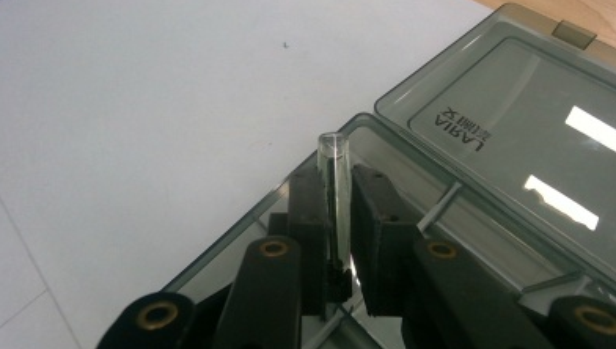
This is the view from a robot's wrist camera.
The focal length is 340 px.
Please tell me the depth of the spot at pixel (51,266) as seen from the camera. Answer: Looks like 17 centimetres.
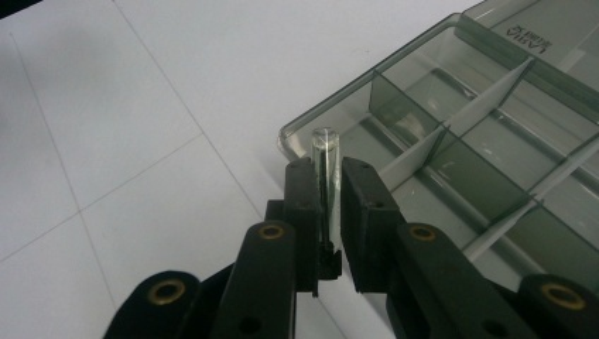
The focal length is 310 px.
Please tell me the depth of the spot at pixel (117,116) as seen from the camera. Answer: Looks like 23 centimetres.
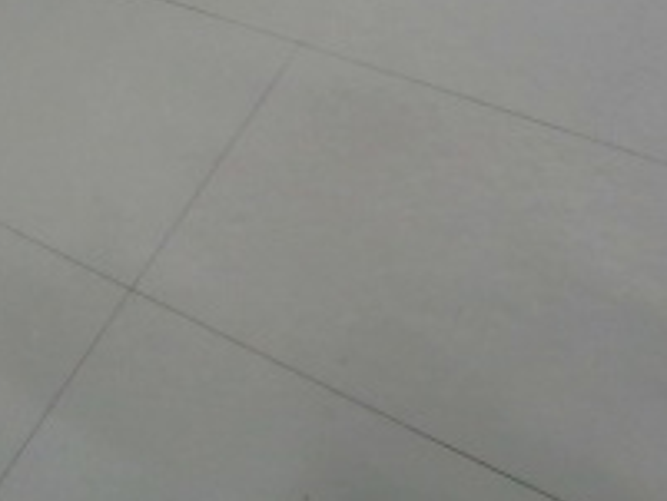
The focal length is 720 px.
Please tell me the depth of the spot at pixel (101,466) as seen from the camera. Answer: Looks like 16 centimetres.
